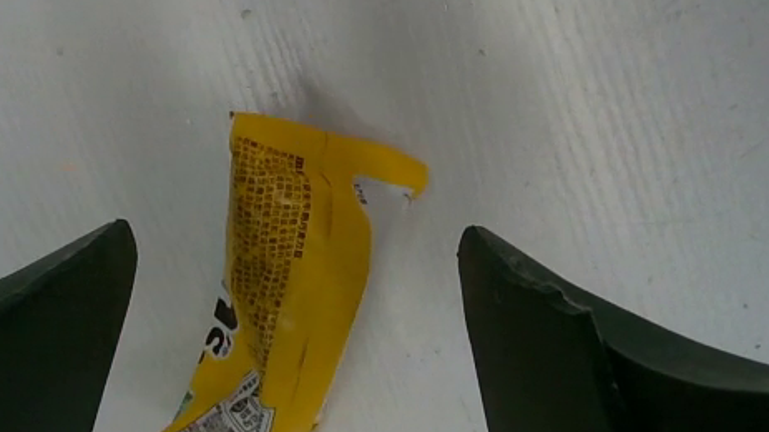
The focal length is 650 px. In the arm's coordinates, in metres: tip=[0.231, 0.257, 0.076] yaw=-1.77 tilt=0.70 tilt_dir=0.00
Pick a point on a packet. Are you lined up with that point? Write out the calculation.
Packet: pixel (316, 195)
Where the gripper would land if lowered straight down: (312, 215)
Error right in the image ≈ 0.000 m
Error up in the image ≈ 0.004 m
Image right, in the arm's axes = (cos(yaw), sin(yaw)) = (cos(-1.77), sin(-1.77)) = (-0.198, -0.980)
Image up, in the arm's axes = (-sin(yaw), cos(yaw)) = (0.980, -0.198)
Move = error right × image right + error up × image up = 0.000 × (-0.198, -0.980) + 0.004 × (0.980, -0.198) = (0.004, -0.001) m
New position = tip + move = (0.231, 0.257) + (0.004, -0.001) = (0.235, 0.256) m
Distance to move = √(0.004² + (-0.001)²) = 0.004 m
Lined up (within 0.02 m)? 0.004 < 0.02, so yes
